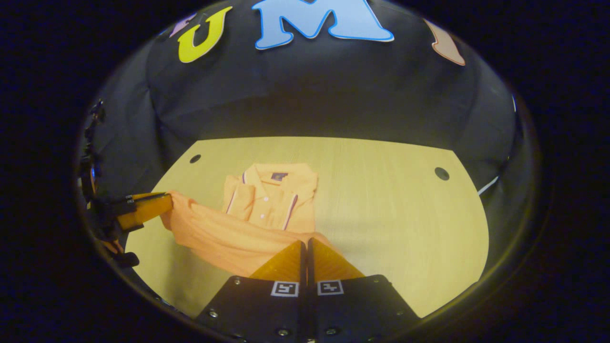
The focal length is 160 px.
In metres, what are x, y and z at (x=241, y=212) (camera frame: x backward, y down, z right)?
(-0.294, 0.088, -0.135)

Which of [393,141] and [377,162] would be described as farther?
[393,141]

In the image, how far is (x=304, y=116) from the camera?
434mm

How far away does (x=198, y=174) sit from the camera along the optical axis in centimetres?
42.0

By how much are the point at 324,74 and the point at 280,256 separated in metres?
0.42

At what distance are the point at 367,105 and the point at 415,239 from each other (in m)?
0.39

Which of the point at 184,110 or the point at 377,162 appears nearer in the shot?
the point at 377,162

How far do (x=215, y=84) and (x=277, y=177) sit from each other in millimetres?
432

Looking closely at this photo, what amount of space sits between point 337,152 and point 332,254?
36.2cm

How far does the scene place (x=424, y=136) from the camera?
1.249ft

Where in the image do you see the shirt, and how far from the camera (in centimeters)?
(271, 199), 31.7 centimeters

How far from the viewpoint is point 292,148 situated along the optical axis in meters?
0.47

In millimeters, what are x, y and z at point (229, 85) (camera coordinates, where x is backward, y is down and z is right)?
(-366, -329, -246)

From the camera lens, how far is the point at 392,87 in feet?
0.94

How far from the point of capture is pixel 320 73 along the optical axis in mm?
307

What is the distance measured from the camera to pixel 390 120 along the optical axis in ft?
1.25

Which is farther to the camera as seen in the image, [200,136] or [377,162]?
[200,136]

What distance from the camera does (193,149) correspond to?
1.843ft
